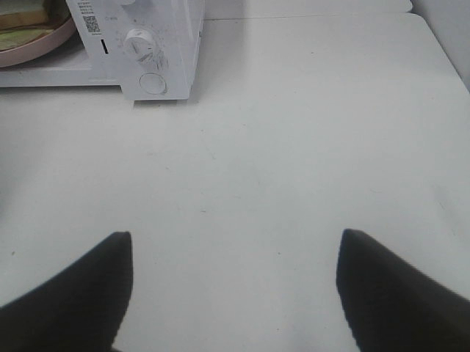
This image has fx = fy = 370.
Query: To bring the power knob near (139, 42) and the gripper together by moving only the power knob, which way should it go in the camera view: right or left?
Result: Right.
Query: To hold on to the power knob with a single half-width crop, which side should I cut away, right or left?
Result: Right.
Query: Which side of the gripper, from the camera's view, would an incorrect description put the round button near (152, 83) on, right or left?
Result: Right.
